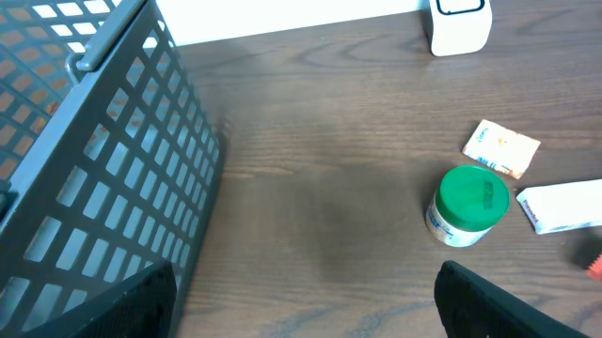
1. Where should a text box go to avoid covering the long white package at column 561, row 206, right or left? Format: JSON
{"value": "left"}
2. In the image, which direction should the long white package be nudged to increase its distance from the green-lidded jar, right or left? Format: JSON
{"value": "right"}
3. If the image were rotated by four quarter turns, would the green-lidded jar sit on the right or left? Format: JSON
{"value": "right"}
